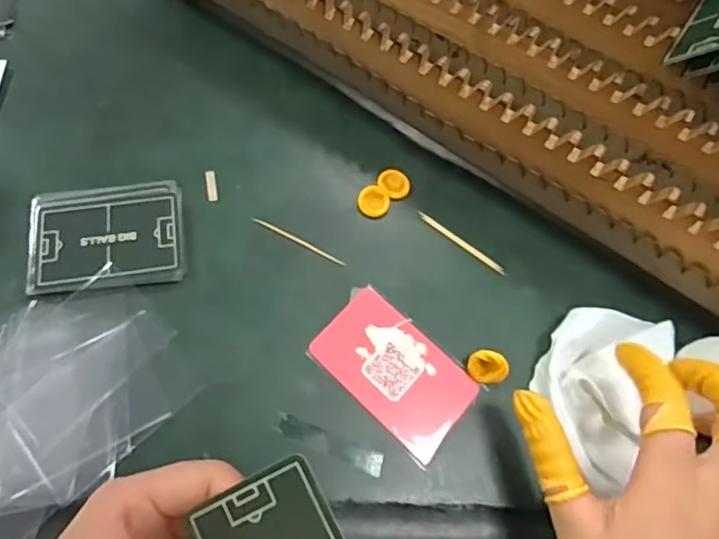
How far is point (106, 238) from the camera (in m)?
0.351
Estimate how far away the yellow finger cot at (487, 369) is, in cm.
32.8
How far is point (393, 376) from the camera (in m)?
0.333
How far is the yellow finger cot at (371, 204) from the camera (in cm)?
38.0
